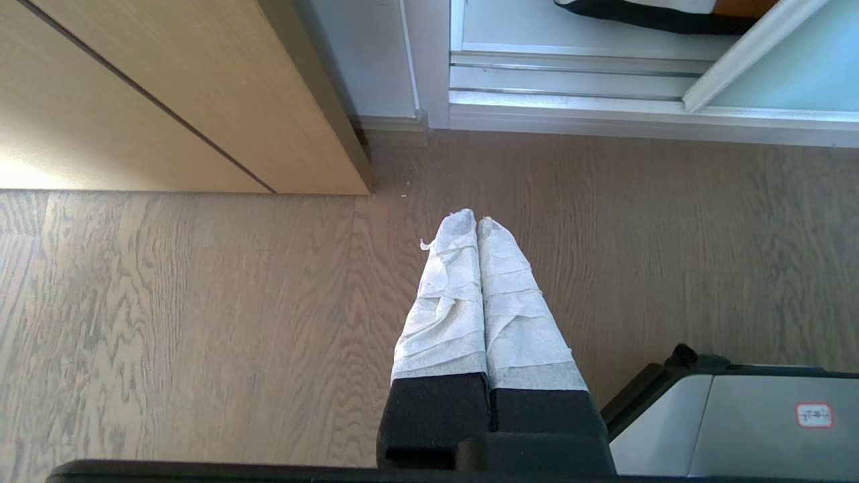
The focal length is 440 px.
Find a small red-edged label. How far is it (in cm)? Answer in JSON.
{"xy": [813, 411], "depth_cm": 41.6}
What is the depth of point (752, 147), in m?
0.740
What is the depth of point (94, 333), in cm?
70.0
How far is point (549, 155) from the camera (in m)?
0.744
